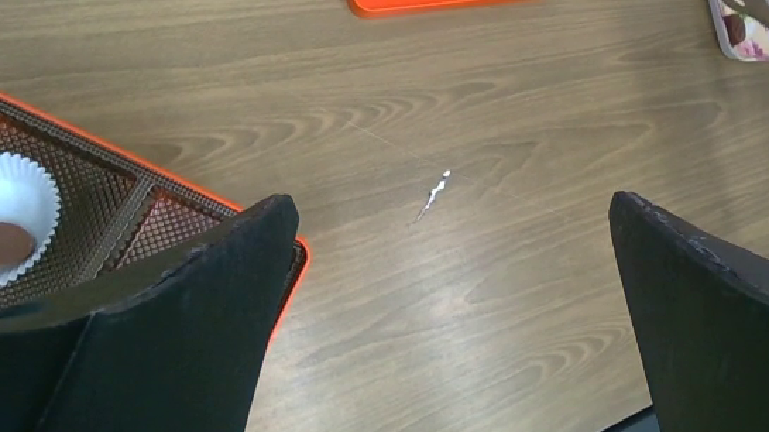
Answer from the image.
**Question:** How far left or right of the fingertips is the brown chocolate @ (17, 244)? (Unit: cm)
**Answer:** From here, 24.5 centimeters to the left.

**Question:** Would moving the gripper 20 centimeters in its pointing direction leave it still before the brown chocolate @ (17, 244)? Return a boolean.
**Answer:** false

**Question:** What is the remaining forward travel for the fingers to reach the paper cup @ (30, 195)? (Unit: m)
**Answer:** 0.094 meters in the pointing direction.

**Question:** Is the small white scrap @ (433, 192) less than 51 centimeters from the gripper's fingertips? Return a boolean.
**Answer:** true

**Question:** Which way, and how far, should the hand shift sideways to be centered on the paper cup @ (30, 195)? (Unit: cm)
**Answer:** About 24.2 centimeters to the left.

